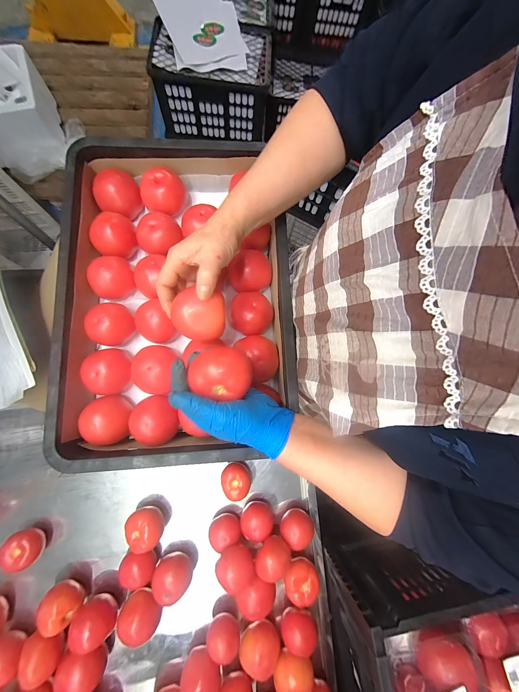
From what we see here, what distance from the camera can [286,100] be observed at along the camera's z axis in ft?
4.793

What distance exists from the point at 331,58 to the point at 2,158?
1997mm

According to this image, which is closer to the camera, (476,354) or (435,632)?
(476,354)

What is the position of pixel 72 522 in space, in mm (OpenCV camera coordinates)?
(-396, 374, 536)

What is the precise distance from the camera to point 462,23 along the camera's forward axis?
0.568ft

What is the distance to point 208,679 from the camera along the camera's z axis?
45.4 cm

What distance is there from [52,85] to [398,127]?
267.4cm

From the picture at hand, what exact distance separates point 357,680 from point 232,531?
33.6 cm

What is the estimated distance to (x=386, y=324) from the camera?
212mm

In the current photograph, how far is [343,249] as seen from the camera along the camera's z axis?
0.247 m

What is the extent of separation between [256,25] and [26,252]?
1.676m

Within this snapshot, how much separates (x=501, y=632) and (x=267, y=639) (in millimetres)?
373

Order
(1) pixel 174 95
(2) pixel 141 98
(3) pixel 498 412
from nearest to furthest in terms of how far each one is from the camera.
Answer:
(3) pixel 498 412 < (1) pixel 174 95 < (2) pixel 141 98

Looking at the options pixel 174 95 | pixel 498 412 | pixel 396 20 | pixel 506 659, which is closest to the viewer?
pixel 498 412

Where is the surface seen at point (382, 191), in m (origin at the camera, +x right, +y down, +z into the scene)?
(0.105, -0.133, 0.217)

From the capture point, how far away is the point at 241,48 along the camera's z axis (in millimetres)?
1126

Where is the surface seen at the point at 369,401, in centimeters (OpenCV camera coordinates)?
(9.7, 4.9, 22.4)

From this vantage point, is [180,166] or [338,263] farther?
[180,166]

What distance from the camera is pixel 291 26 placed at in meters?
1.429

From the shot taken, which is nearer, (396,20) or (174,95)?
(396,20)

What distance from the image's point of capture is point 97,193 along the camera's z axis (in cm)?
41.0

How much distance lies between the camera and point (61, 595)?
0.465 meters

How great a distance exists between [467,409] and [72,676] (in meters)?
0.747
